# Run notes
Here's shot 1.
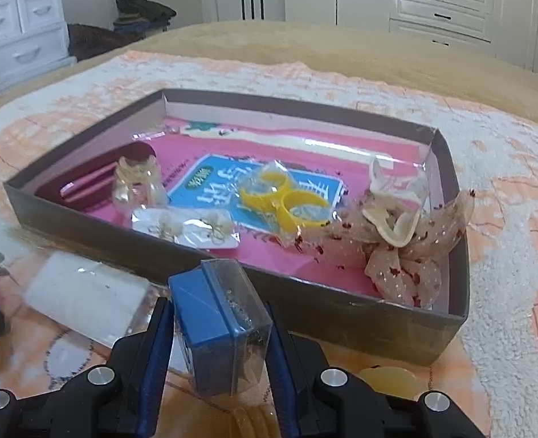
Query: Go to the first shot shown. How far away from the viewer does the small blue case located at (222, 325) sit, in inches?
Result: About 3.7 inches.
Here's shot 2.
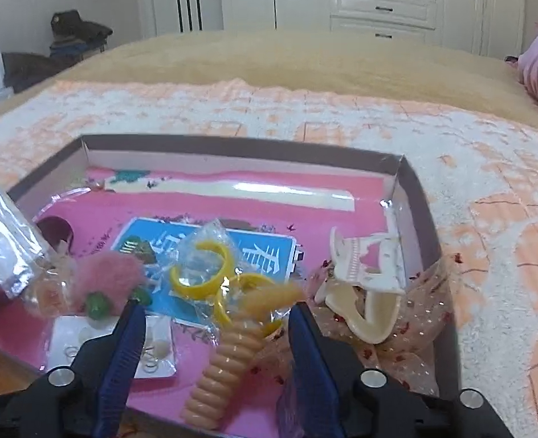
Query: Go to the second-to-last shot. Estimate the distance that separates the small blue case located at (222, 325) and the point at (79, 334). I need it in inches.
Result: About 4.1 inches.
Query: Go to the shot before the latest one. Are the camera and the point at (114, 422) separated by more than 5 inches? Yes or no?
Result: No.
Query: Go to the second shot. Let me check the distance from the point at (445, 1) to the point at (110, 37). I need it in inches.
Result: About 105.8 inches.
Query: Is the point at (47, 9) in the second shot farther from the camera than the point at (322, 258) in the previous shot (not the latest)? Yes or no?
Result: Yes.
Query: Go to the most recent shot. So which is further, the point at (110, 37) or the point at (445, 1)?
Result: The point at (110, 37).
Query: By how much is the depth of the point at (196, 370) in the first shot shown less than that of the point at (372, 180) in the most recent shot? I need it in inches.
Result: 7.0 inches.
